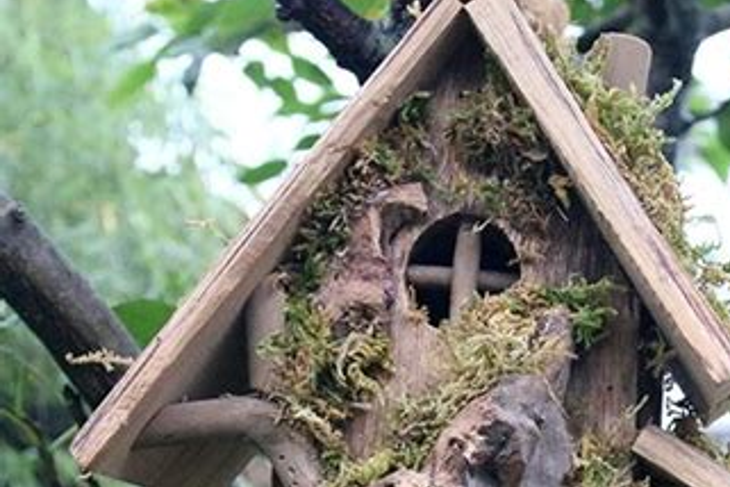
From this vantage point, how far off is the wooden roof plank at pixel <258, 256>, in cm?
Roughly 69 cm from the viewpoint.
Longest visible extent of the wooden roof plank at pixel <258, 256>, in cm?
It measures roughly 16 cm.
